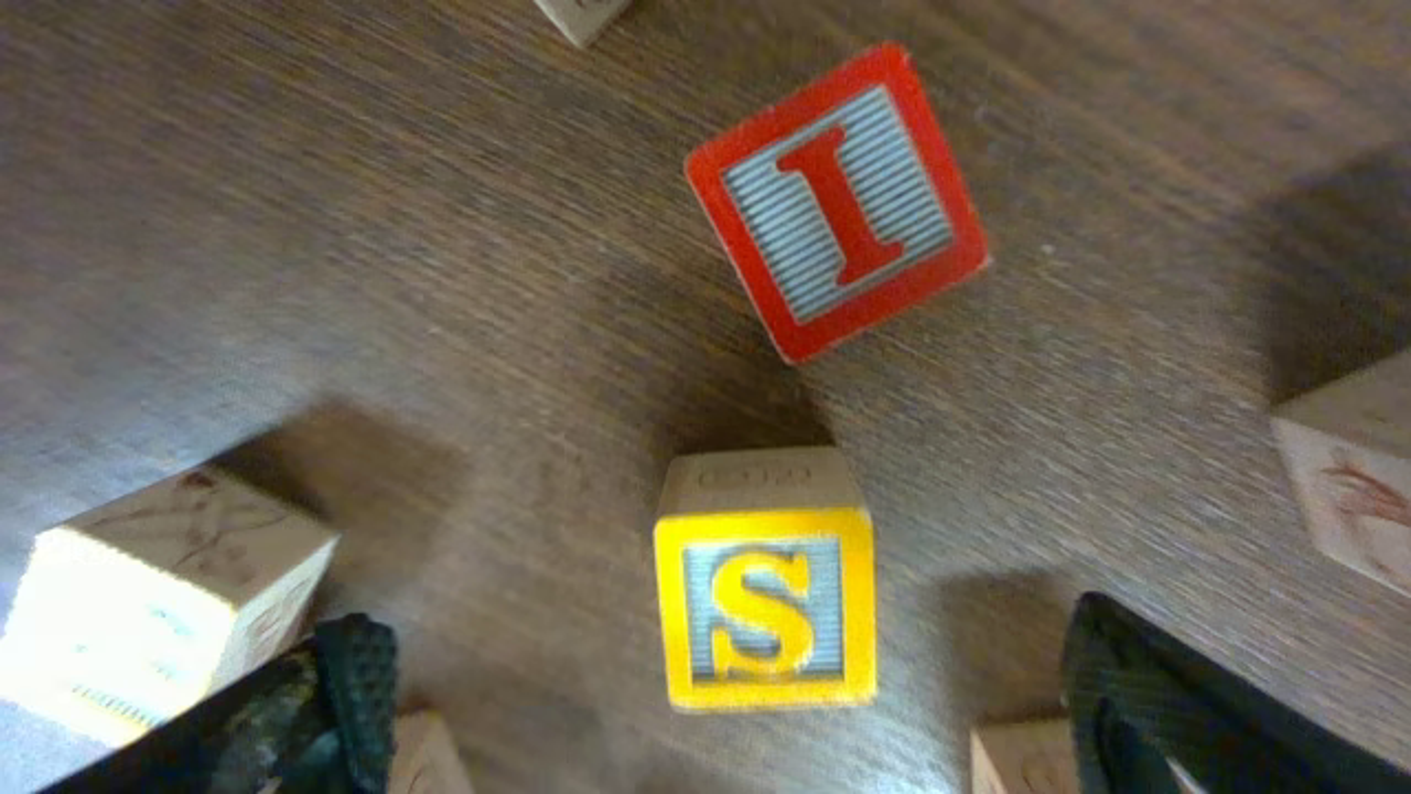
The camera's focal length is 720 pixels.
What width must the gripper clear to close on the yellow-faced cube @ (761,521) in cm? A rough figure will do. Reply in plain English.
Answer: Around 3 centimetres, I'd say.
